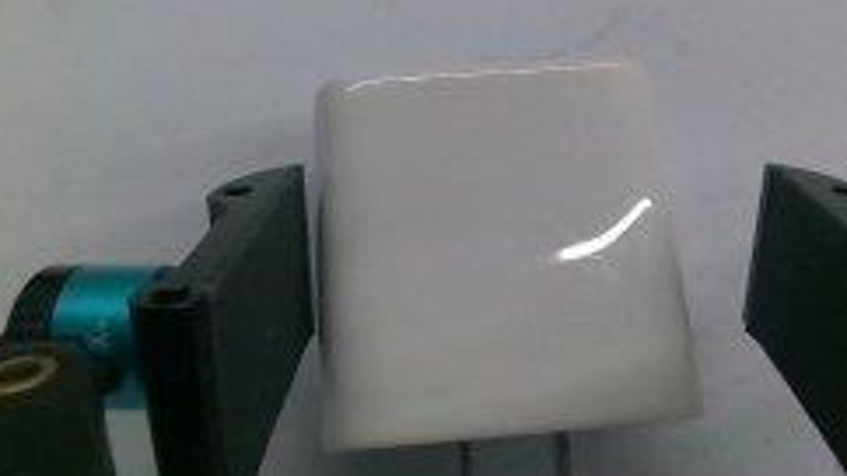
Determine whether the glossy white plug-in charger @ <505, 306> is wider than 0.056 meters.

No

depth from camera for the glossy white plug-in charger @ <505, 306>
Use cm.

9 centimeters

